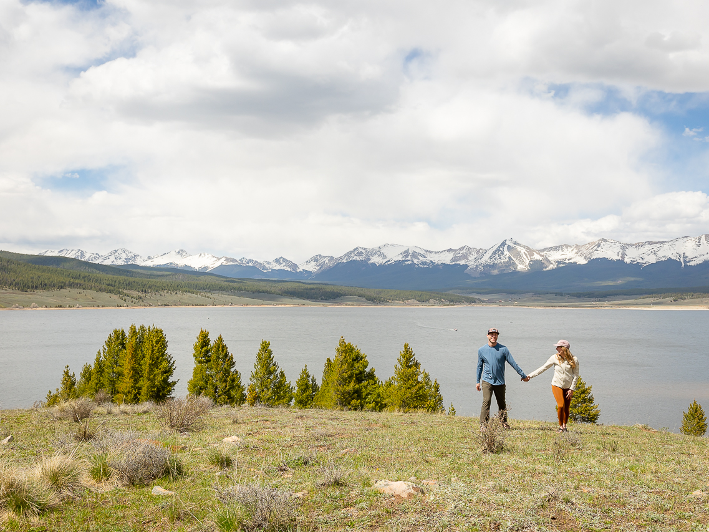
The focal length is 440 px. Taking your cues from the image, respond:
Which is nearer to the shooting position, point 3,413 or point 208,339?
point 3,413

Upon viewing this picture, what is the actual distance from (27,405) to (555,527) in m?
54.8

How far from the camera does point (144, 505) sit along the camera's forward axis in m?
6.02

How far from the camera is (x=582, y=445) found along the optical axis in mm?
10241

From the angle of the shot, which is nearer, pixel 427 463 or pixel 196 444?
pixel 427 463

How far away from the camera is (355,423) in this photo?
1433 centimetres

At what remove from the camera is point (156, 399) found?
4000cm

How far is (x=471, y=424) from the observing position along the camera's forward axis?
14238 millimetres

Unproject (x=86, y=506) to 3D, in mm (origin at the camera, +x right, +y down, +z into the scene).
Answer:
(-3613, 3260, 6009)

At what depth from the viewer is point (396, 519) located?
5470mm

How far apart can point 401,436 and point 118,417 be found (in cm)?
950

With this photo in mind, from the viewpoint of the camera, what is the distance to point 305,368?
4428 cm

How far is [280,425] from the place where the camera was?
1333cm

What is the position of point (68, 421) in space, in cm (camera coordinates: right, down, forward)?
(-862, 474, 1348)

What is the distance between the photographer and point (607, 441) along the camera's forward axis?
1105 centimetres

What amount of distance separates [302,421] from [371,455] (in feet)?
19.9

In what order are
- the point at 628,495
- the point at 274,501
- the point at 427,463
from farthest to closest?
the point at 427,463 > the point at 628,495 > the point at 274,501

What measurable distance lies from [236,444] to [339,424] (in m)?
4.88

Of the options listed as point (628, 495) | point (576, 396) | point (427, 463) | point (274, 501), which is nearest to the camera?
point (274, 501)

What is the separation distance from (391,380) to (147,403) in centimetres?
2698

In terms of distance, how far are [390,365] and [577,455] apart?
64.3 meters

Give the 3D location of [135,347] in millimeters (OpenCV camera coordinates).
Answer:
(-20615, 7766, 41833)
